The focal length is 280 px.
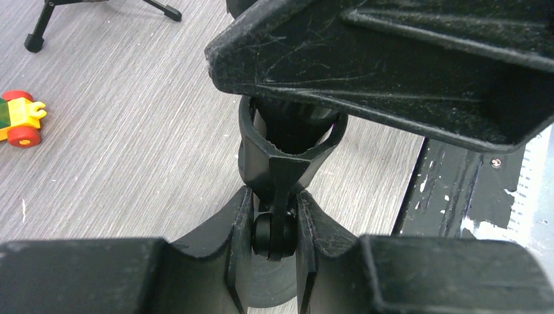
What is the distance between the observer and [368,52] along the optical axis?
2.51 inches

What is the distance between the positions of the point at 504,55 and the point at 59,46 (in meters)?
0.466

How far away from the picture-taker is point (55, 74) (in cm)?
35.1

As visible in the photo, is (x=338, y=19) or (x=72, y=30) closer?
(x=338, y=19)

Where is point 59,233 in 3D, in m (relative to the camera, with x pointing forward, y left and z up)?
(0.299, 0.233, -0.081)

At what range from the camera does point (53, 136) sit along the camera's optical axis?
329mm

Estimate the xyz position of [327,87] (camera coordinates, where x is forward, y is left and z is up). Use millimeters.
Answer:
(72, -13, 18)

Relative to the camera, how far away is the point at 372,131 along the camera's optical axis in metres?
0.337

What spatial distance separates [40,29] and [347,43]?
43.8 centimetres

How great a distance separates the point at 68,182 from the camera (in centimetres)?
31.4

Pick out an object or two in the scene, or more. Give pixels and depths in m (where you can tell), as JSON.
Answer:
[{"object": "ring clip", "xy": [291, 140]}, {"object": "little round hinge knob", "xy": [274, 235], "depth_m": 0.121}]

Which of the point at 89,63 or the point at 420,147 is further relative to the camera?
the point at 89,63

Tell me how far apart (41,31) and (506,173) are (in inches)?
22.89

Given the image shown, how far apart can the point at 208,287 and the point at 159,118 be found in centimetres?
31.6

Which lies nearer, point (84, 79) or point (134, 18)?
point (84, 79)

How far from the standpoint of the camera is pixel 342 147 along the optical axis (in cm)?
33.1

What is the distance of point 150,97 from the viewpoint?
0.345m

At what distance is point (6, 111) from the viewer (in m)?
0.302
